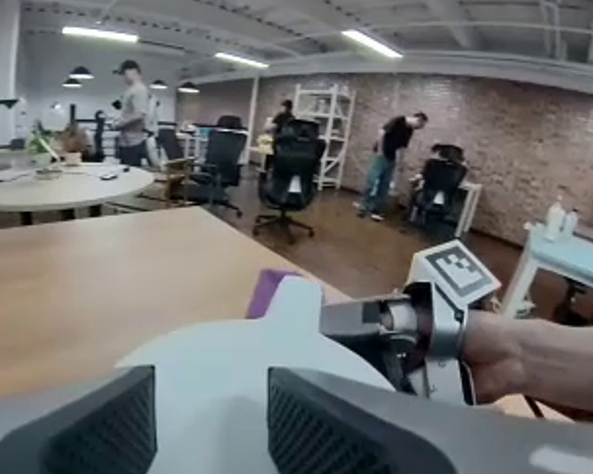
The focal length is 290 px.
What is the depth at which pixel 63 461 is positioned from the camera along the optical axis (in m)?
0.051

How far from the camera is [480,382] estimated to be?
19.9 centimetres

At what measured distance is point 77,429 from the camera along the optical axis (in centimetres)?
5.8

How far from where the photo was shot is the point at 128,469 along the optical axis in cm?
7.7

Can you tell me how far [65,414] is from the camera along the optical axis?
2.34 inches

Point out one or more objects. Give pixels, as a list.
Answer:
- round table (47, 189)
